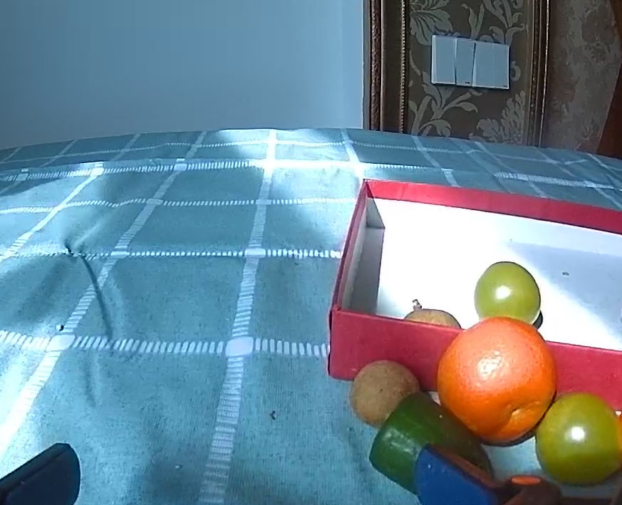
- distance camera to pixel x=5, y=335: 242 mm
- measured depth of the shallow red cardboard box seen at x=597, y=374: 192 mm
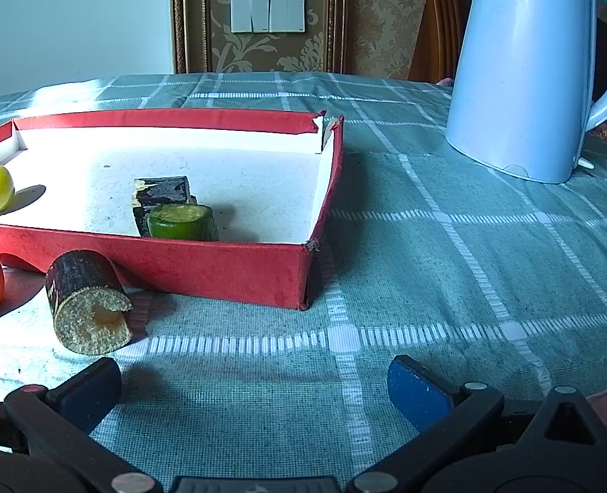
- distance camera to the dark stub seen at x=163, y=189: 205 mm
- measured depth of the dark-barked cane stub seen at x=87, y=297: 140 mm
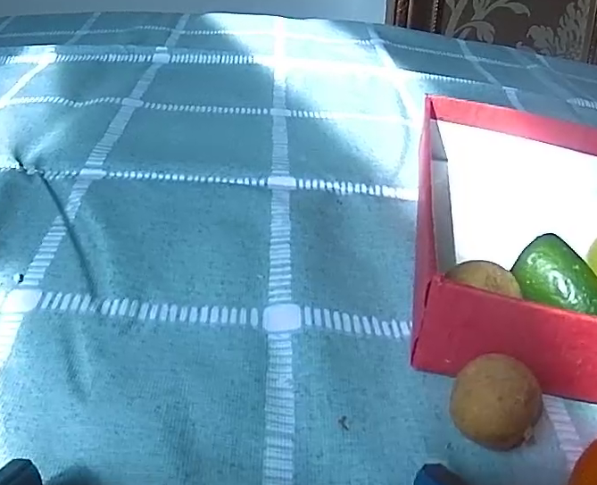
- distance camera to the checked teal cloth seen at x=69, y=297: 221 mm
- measured depth of the small brown fruit seen at x=494, y=400: 170 mm
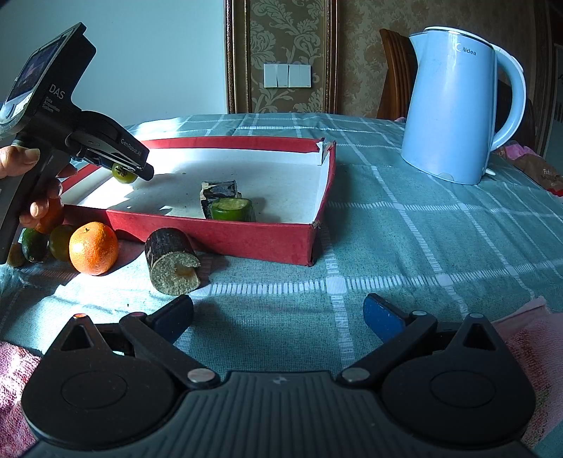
- distance camera to the dark cut chunk seen at x=171, y=260: 148 mm
- measured depth of the tray seen at x=246, y=239: 174 mm
